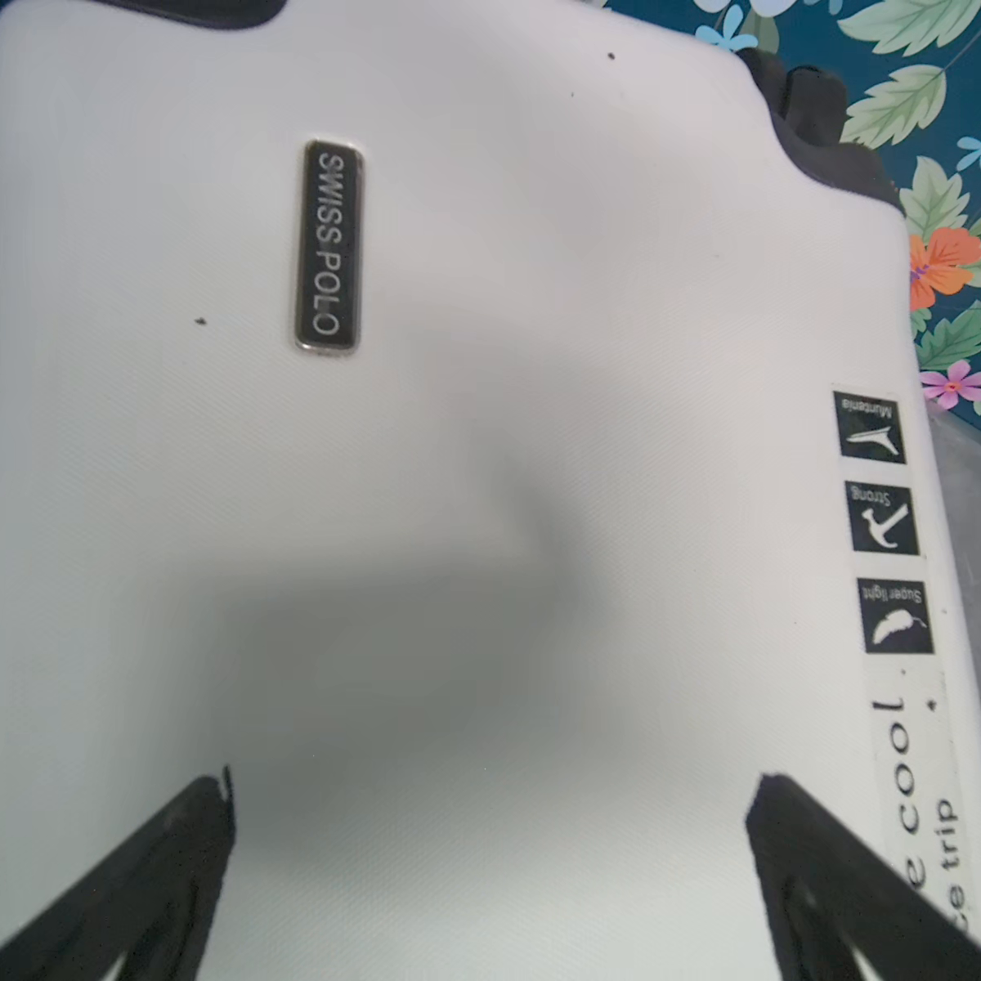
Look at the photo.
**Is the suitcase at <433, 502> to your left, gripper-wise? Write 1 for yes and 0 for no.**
1

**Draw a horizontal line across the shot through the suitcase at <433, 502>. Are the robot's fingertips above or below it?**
below

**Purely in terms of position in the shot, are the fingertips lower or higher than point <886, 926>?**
higher

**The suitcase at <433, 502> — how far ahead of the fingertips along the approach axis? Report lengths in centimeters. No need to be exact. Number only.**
7

